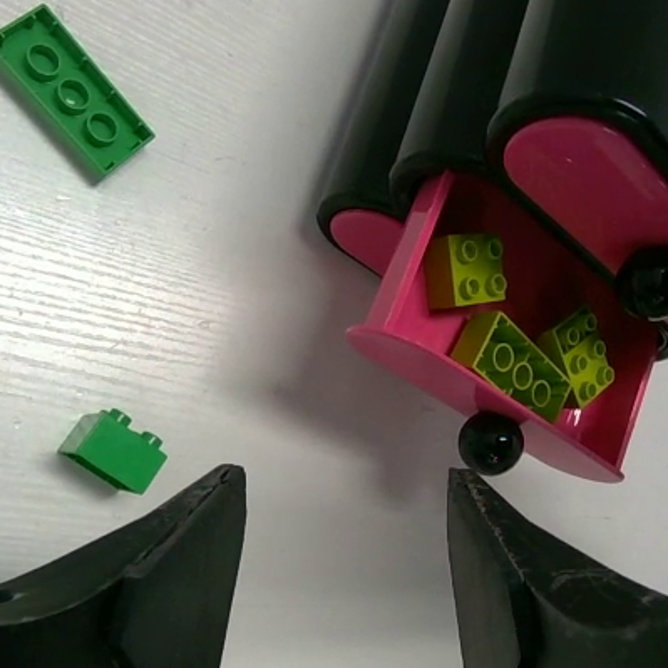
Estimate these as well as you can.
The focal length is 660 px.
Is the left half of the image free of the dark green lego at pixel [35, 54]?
no

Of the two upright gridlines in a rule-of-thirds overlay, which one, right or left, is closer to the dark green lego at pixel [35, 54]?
left

